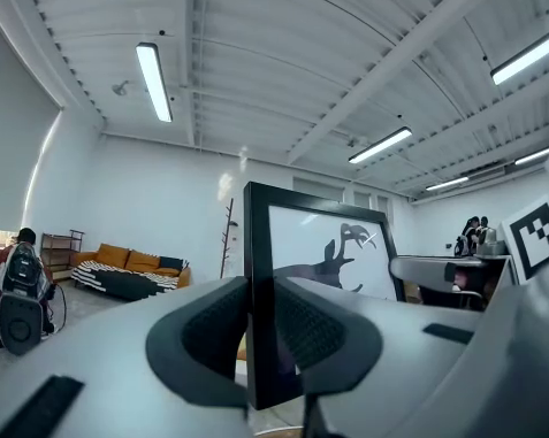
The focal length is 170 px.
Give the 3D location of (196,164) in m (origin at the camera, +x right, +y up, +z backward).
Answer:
(-1.444, 0.976, -2.915)

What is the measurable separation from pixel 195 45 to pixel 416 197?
6.683m

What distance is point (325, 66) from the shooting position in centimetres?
135.8

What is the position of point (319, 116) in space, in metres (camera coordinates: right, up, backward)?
(0.668, 1.429, -2.190)

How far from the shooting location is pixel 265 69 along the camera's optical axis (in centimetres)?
144.2

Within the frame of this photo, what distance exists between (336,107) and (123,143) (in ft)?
12.305

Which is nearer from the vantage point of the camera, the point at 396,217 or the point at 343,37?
the point at 343,37

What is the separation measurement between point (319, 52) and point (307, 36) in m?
0.208

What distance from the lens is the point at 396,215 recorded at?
474.3 cm

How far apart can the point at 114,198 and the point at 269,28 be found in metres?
3.387

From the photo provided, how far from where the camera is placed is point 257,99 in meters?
1.909

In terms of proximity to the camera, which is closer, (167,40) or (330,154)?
(167,40)

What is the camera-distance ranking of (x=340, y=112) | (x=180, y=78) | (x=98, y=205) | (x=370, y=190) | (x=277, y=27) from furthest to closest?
(x=370, y=190)
(x=98, y=205)
(x=340, y=112)
(x=180, y=78)
(x=277, y=27)

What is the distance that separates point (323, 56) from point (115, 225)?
3.819 metres

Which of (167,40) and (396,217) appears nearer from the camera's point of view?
(167,40)

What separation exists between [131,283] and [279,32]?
3.317 meters

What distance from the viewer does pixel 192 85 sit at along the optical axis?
1.573m

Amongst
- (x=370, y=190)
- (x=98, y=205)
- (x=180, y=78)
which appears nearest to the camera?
(x=180, y=78)

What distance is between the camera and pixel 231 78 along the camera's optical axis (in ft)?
5.112

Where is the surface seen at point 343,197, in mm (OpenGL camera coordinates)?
(1678, 497, -4115)

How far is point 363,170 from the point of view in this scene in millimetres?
3841

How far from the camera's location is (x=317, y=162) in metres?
3.637

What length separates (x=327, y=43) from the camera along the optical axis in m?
1.093
